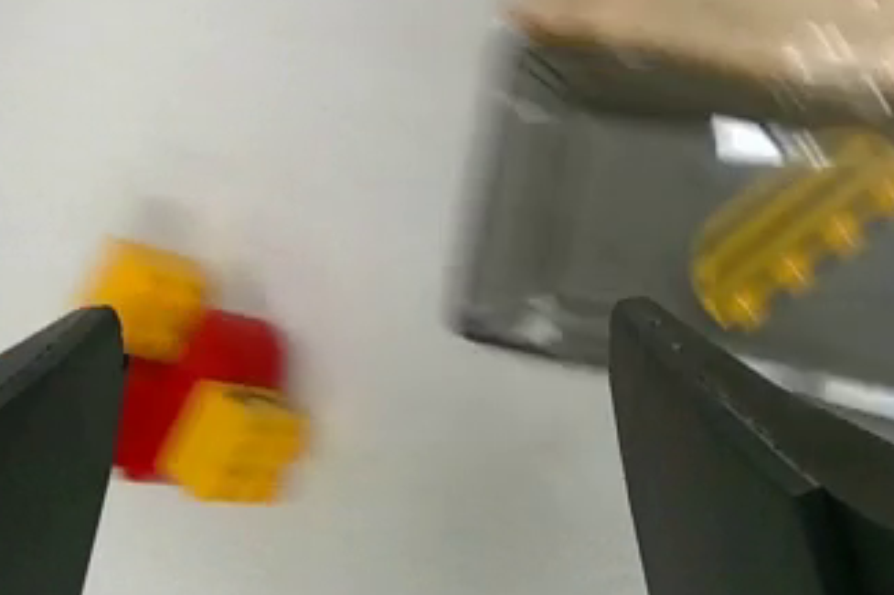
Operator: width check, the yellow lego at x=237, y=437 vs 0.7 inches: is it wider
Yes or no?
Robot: Yes
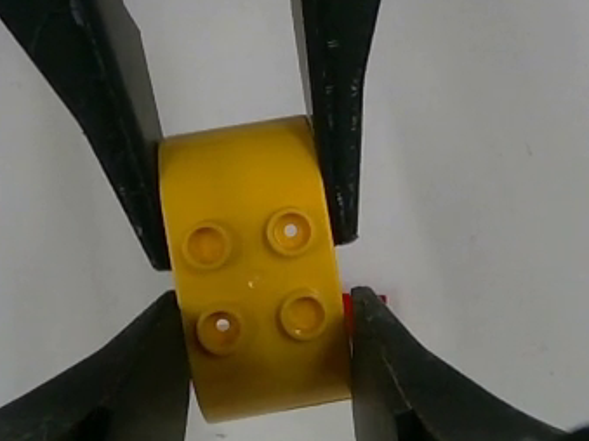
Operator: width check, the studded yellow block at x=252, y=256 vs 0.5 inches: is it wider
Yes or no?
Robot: Yes
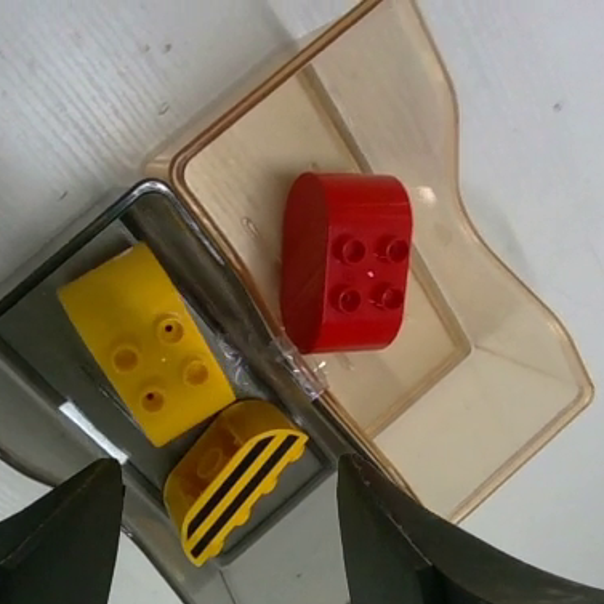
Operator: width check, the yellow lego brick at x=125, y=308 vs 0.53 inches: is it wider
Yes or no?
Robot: Yes
